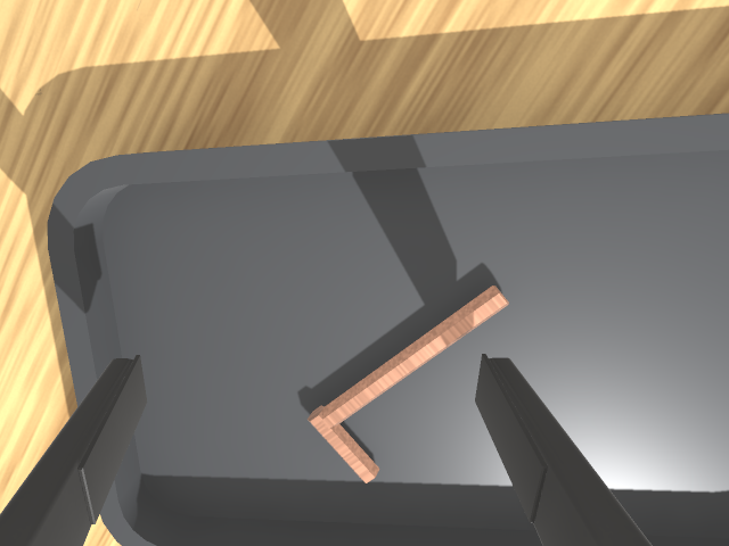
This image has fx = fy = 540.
the hex key near <394, 374> forward offset from the fingertips along the approach axis = 1.2 cm
the tray near <391, 256> distance (gripper tips) = 3.8 cm
the hex key near <394, 374> left or right of hand = right
distance, fingertips to the spot at <715, 364> = 10.3 cm
